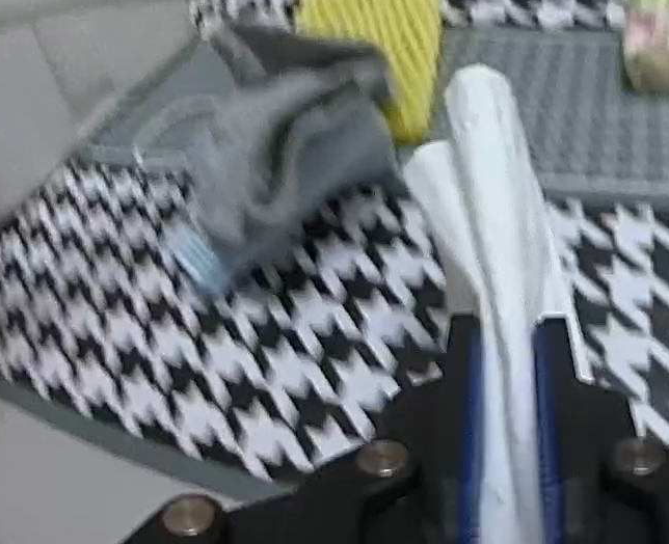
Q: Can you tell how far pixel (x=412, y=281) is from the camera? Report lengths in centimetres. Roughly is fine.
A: 21 cm
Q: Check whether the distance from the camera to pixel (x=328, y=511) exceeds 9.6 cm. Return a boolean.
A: False
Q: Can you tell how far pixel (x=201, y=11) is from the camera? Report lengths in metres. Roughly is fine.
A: 0.41 m
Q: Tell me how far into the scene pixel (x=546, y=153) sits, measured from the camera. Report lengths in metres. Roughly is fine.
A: 0.23 m
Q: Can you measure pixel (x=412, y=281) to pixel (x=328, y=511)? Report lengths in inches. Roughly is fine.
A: 5 in
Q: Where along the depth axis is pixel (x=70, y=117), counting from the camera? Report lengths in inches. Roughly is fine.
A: 12 in
